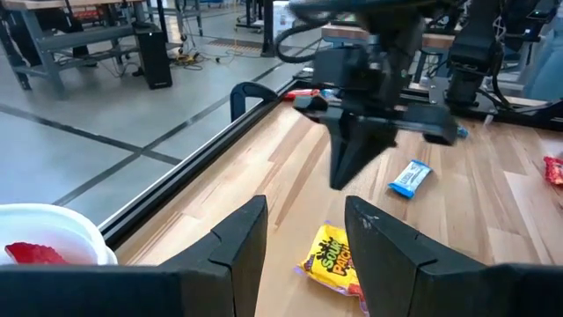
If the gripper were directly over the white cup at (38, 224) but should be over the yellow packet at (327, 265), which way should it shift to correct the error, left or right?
right
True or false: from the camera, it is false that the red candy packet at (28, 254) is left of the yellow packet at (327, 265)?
false
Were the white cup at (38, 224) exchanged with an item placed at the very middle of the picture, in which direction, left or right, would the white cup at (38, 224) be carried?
right
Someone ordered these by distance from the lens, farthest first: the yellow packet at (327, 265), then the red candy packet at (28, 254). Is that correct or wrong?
correct
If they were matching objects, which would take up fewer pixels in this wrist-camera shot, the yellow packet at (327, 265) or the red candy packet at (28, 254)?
the yellow packet
